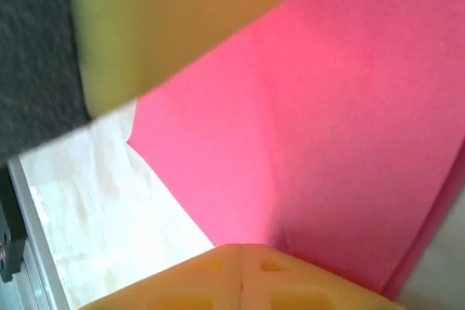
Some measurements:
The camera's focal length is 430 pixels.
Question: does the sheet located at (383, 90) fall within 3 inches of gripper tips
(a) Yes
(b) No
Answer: a

